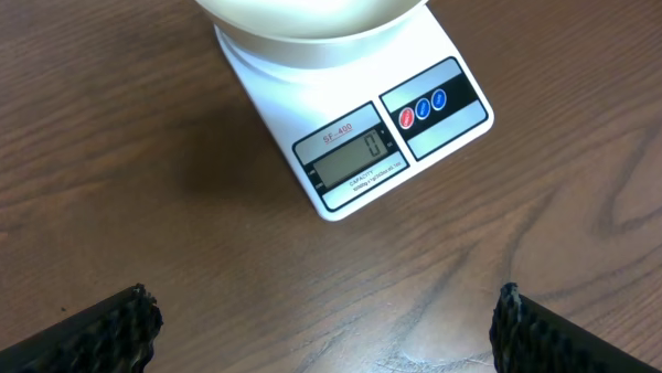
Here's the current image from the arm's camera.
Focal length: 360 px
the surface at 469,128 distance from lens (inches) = 10.4
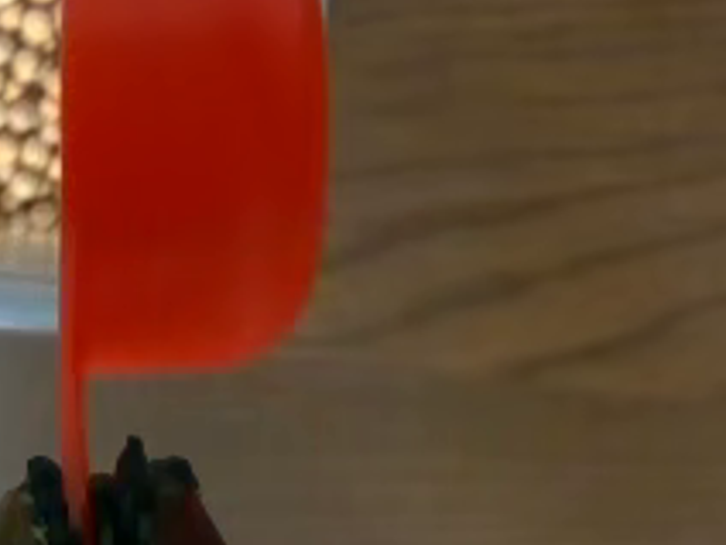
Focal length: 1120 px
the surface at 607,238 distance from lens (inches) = 13.3
